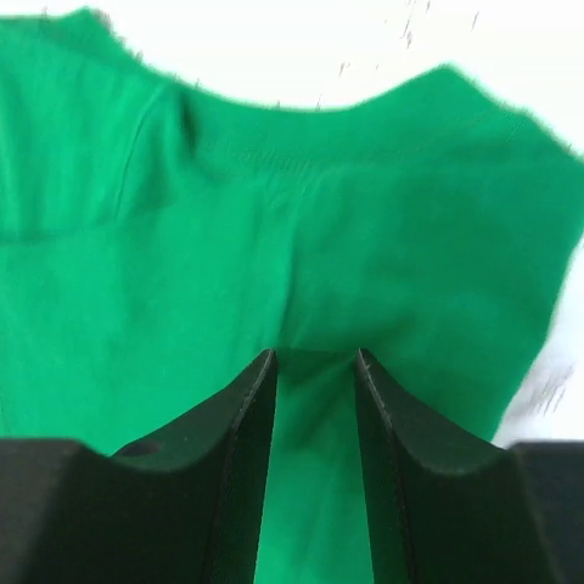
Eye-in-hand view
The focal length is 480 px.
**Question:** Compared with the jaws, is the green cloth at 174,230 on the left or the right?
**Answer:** Going by the photo, left.

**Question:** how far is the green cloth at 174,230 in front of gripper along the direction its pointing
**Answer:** That'd be 5.1 centimeters.

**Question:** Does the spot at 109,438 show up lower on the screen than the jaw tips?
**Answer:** Yes.

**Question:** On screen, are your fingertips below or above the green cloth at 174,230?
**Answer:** The fingertips appear below the green cloth at 174,230 in the photo.

